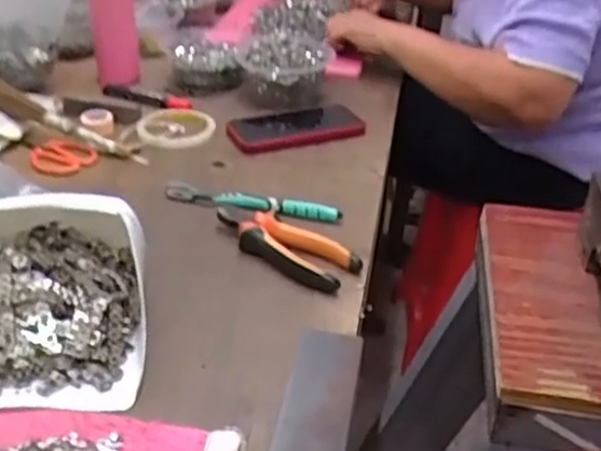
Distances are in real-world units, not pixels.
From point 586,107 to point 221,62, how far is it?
0.55 meters

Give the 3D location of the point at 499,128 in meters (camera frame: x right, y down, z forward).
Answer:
(0.301, -0.147, 1.079)

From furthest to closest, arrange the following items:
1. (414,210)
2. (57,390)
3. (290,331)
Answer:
(414,210), (290,331), (57,390)

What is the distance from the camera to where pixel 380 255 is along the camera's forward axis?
1831 mm

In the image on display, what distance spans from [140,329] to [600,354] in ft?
1.27

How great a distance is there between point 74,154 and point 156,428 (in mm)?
435

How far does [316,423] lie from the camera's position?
1.569 ft

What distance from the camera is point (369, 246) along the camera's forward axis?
68.5 cm

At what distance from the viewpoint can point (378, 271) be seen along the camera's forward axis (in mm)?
1811

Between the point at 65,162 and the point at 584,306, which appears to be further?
the point at 65,162

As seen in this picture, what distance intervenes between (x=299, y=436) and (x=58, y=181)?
458 mm

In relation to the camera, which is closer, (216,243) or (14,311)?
(14,311)

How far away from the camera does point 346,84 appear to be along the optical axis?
3.333 feet

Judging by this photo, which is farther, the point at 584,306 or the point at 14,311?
the point at 584,306

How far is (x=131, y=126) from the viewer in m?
0.87

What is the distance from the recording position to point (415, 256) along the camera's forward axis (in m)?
1.73

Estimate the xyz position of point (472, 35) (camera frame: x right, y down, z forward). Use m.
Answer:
(0.258, -0.287, 1.070)

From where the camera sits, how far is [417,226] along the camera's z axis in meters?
1.82

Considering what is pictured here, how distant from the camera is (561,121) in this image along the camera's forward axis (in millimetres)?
1072

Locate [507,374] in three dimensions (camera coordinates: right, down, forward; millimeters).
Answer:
(171, 124, 587)

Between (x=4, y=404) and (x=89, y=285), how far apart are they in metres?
0.11

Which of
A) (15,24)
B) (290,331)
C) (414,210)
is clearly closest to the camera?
(290,331)

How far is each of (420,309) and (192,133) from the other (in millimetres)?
794
